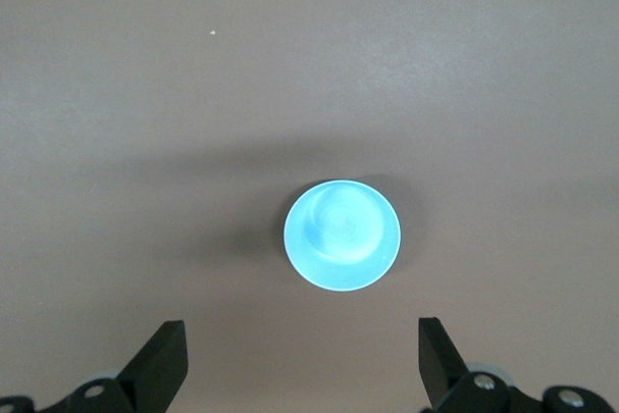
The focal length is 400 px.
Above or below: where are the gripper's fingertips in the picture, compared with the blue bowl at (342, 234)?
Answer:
In the picture, the gripper's fingertips are below the blue bowl at (342, 234).
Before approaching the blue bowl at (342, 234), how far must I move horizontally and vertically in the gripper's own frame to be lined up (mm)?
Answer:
It's 29 millimeters right and 31 millimeters down in the gripper's frame.
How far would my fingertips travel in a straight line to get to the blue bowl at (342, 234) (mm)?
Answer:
288 millimeters in a straight line.
